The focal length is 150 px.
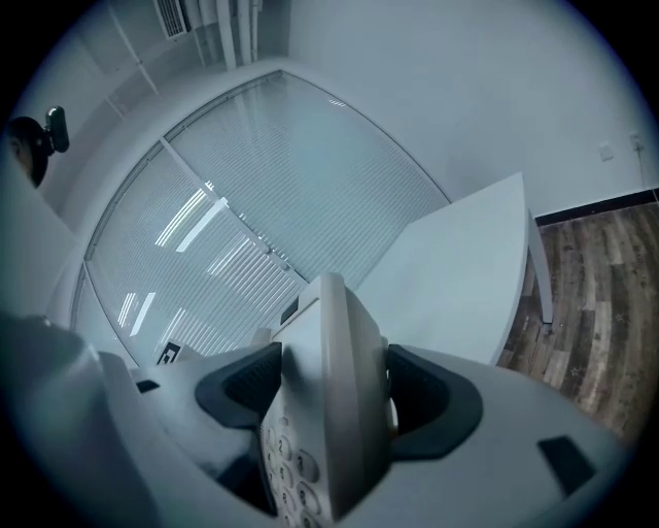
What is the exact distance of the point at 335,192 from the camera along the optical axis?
753 mm

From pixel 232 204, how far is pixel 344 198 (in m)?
0.56

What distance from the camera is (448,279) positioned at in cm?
30.5

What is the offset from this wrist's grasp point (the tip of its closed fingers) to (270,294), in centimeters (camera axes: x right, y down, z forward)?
(-26.5, 7.7, 55.8)

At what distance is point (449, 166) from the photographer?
2.415 ft

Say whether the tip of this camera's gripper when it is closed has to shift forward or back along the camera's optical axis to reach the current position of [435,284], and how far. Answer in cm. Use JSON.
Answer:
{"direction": "forward", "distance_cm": 22.9}

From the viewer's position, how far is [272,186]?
2.279ft

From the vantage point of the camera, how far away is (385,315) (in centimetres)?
41.2

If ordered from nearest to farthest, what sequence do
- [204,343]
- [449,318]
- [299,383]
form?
[299,383] < [449,318] < [204,343]

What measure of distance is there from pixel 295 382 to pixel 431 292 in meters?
0.36

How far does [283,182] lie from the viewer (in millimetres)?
707

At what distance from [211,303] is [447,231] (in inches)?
39.07

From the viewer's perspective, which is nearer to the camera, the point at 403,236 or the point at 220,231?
the point at 220,231

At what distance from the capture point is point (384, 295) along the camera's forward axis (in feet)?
1.63

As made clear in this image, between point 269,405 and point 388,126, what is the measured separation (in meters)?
1.28

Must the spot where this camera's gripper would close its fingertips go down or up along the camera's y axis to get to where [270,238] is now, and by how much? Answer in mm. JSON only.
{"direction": "up", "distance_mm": 175}

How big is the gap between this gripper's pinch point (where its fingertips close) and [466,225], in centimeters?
51.5

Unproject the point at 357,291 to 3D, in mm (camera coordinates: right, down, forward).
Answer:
(124, 121, 710)

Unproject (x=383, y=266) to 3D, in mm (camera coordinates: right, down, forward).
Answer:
(236, 6, 680)

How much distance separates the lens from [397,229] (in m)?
0.81

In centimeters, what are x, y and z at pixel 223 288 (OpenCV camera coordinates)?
(-48.6, 10.4, 62.2)

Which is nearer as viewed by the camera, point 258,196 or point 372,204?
point 258,196

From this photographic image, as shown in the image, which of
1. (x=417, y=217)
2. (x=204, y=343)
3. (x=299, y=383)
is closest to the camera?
(x=299, y=383)

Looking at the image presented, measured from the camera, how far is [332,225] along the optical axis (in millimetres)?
739

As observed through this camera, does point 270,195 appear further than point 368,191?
No

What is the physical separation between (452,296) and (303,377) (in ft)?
1.07

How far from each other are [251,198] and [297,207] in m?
0.23
